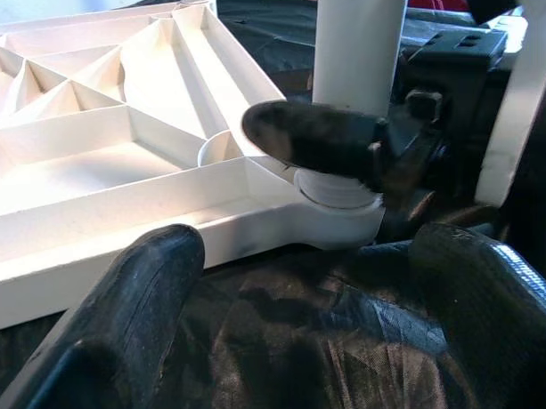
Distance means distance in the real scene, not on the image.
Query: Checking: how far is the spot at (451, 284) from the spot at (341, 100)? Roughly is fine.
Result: 80 mm.
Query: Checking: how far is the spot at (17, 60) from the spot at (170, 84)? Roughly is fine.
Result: 132 mm.
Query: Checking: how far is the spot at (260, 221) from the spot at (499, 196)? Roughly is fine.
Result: 91 mm.
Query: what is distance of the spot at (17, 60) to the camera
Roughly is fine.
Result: 308 mm.
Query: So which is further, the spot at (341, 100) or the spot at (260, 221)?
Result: The spot at (260, 221).
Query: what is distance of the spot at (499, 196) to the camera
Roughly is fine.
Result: 116 mm.
